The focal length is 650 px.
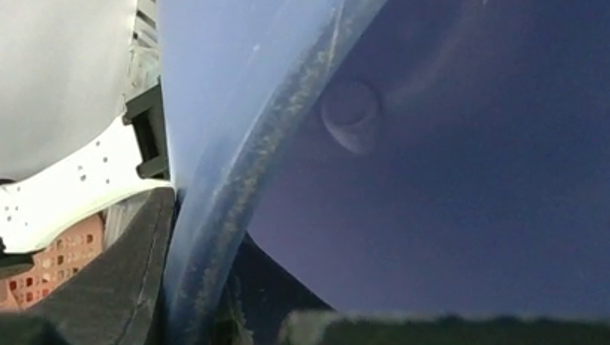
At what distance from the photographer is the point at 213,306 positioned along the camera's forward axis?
8.2 cm

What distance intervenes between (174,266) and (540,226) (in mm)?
144

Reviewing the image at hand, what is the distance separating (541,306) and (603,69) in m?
0.069

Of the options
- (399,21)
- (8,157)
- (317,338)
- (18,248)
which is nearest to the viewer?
(317,338)

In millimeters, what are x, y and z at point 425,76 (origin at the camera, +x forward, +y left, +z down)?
(197, -34, -28)

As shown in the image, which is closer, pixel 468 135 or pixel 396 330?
pixel 396 330

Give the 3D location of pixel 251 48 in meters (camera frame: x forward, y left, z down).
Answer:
(0.084, 0.007, -0.016)

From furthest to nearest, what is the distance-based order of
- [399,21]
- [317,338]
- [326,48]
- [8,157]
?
[8,157], [399,21], [326,48], [317,338]

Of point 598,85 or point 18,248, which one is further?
point 18,248

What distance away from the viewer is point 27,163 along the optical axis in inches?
31.29

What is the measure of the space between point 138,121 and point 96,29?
31.6 centimetres

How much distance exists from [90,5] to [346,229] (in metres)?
0.652

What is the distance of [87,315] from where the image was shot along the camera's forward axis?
74 millimetres

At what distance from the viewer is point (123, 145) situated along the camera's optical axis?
50.9cm

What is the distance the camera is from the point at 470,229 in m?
0.200

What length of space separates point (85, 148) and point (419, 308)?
0.407 metres

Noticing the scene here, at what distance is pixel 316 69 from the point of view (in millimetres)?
71

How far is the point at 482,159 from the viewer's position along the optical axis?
20.2 cm

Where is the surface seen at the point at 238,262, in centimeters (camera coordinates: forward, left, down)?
(9.8, 1.0, 1.3)

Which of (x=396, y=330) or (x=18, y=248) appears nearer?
(x=396, y=330)

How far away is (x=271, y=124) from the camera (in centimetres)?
7.3

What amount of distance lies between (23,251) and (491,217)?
20.00 inches

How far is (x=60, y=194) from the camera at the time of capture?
543mm
